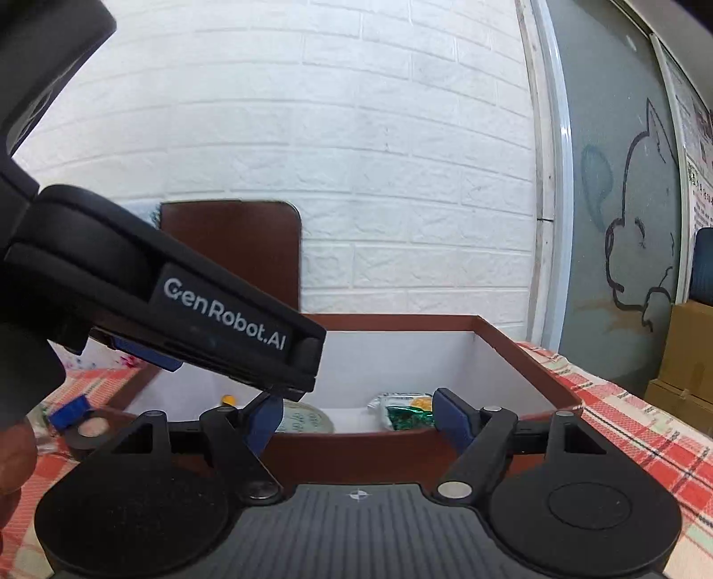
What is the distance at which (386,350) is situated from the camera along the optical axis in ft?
1.087

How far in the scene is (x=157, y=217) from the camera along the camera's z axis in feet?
1.297

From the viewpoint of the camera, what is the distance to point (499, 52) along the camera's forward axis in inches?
19.78

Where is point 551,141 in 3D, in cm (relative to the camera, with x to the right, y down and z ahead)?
(41.1, -37.4, 55.9)

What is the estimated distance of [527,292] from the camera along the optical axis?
64.0 cm

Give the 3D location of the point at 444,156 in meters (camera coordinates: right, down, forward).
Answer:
(0.145, -0.277, 0.523)

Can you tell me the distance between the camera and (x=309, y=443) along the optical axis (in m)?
0.144

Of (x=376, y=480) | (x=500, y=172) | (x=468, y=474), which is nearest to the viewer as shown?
(x=468, y=474)

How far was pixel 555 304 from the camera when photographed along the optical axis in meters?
0.624

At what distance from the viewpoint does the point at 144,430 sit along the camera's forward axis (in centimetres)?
7.3

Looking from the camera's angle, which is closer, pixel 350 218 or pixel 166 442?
pixel 166 442

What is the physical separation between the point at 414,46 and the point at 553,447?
2.155 feet

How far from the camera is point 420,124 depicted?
497 mm

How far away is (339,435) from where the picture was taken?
0.144m

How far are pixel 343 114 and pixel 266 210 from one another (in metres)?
0.202

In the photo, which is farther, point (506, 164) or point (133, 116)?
point (506, 164)

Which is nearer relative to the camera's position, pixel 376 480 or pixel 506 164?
pixel 376 480

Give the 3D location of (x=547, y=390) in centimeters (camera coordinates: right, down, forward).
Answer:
(12.8, 5.3, 19.8)

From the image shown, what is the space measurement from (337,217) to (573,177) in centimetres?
54.9

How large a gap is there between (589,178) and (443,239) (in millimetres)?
449

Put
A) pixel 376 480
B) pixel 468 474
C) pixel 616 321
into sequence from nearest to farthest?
pixel 468 474
pixel 376 480
pixel 616 321

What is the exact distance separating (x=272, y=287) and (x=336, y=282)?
0.342 ft

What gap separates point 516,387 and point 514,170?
512 mm
